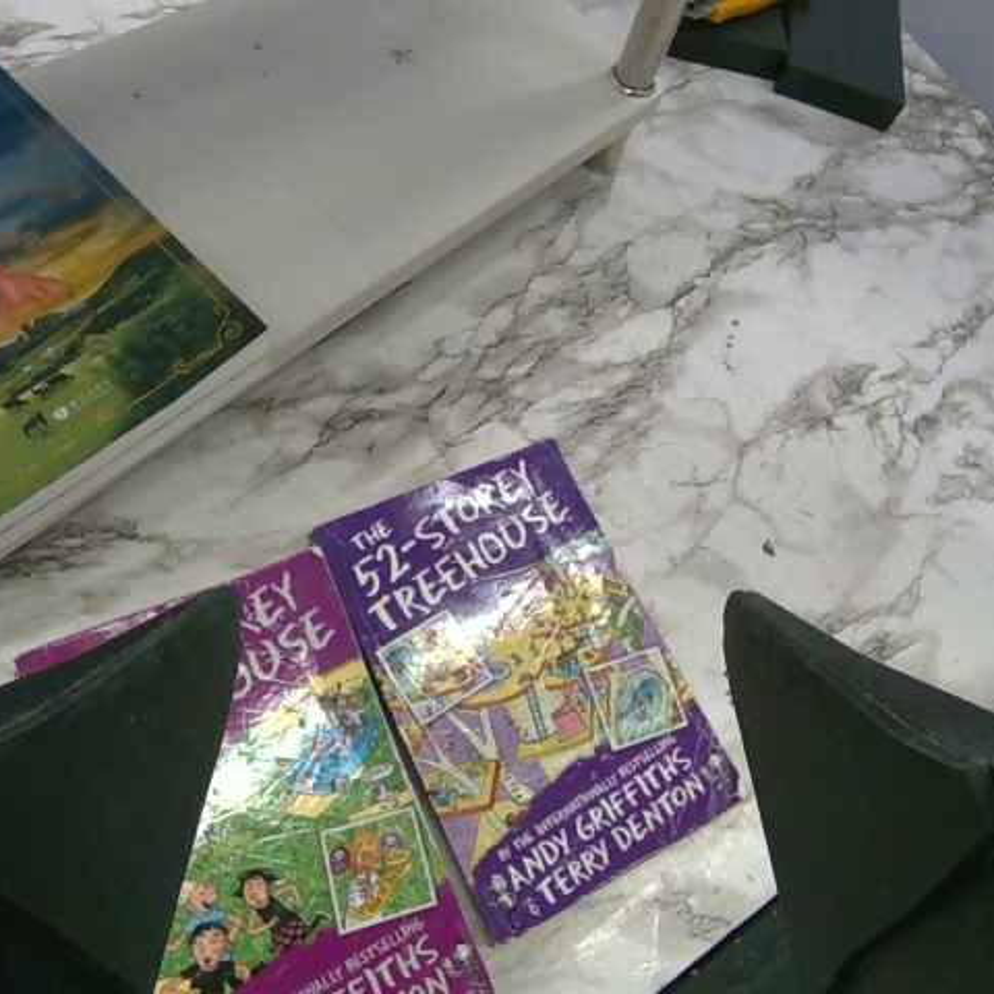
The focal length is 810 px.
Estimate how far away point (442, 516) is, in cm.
39.2
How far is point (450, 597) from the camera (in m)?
0.376
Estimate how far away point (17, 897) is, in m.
0.082
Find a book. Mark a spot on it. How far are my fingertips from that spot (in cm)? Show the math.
Where the fingertips would meet: at (481, 610), depth ≈ 14.9 cm
Book: at (560, 740), depth ≈ 36.0 cm
Ahead = object depth - fingertip depth = 36.0 - 14.9 = 21.1 cm
Right of the fingertips ≈ 2.5 cm
Down from the fingertips ≈ 8.5 cm
Straight-line distance = √(ahead² + right² + down²) = √(21.1² + 2.5² + 8.5²) = 22.9 cm
